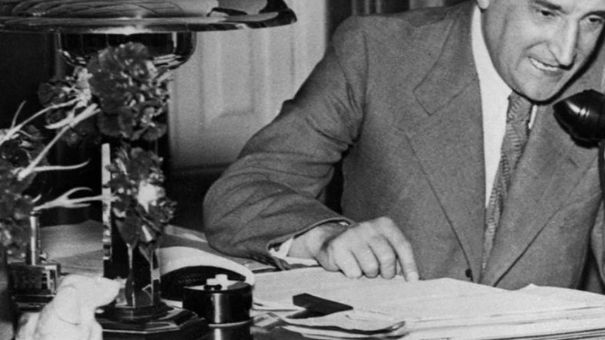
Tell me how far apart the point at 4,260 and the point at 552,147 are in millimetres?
1102

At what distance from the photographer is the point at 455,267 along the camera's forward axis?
2.73 meters

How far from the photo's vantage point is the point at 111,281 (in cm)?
179

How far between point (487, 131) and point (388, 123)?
0.54 ft

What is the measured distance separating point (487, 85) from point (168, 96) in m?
1.16

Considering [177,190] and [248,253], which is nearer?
[248,253]

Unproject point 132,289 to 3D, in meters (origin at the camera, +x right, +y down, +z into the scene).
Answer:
(-0.21, 0.15, 2.02)

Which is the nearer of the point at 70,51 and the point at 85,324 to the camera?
the point at 85,324

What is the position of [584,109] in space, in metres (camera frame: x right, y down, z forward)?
(0.41, -0.09, 2.50)

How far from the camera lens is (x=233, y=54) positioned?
18.5ft

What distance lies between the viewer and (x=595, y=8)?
253cm

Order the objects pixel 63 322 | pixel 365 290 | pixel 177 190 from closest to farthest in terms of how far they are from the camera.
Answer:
pixel 63 322
pixel 365 290
pixel 177 190

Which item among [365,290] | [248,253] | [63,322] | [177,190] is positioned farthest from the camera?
[177,190]

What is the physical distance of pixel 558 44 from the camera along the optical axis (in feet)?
8.41

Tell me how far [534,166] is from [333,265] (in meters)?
0.48

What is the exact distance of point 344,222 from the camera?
2482 mm

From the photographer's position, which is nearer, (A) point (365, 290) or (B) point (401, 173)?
(A) point (365, 290)

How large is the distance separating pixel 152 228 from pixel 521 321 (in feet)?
1.44

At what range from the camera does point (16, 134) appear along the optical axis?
1.85 m

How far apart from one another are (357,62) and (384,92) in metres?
0.07

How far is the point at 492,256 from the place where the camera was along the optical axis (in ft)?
8.88

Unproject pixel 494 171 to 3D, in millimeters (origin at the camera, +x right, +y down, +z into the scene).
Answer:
(313, 3, 2757)

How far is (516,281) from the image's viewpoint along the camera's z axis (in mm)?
2681
